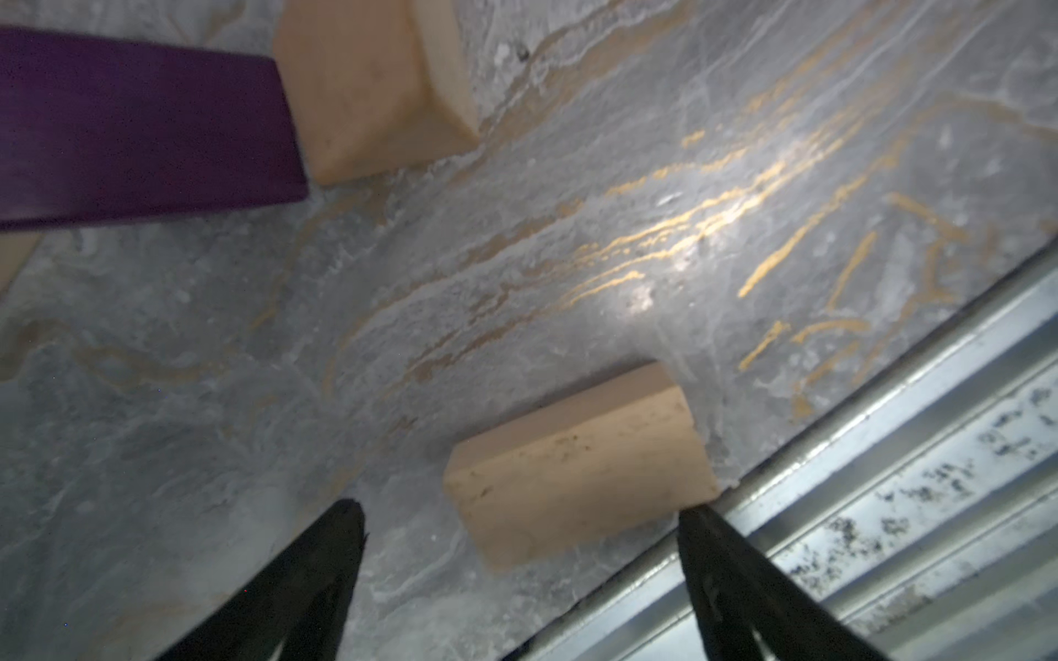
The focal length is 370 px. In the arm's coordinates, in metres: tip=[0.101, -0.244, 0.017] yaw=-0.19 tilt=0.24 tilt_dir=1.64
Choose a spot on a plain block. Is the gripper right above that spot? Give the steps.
Plain block: pixel (579, 464)
Spot straight below the gripper: (521, 521)
Gap right in the image ≈ 0.014 m
Gap up in the image ≈ 0.019 m
Image right, in the arm's axes = (cos(yaw), sin(yaw)) = (cos(-0.19), sin(-0.19)) = (0.982, -0.189)
Image up, in the arm's axes = (-sin(yaw), cos(yaw)) = (0.189, 0.982)
Move = gap right × image right + gap up × image up = 0.014 × (0.982, -0.189) + 0.019 × (0.189, 0.982) = (0.017, 0.016) m
Goal = tip + move = (0.101, -0.244) + (0.017, 0.016) = (0.118, -0.228) m
Distance to move = √(0.017² + 0.016²) = 0.023 m
Lined up (within 0.02 m)? 0.023 ≥ 0.02, so no
